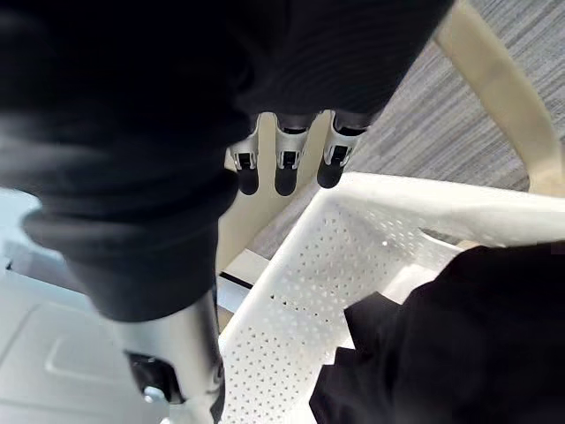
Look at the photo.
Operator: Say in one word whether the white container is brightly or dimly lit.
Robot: brightly
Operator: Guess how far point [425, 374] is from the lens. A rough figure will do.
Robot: About 170 mm
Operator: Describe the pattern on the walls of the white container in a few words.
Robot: rows of small round holes
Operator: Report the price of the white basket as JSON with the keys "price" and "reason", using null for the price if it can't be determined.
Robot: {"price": null, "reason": "The photo doesn't show what the basket cost."}
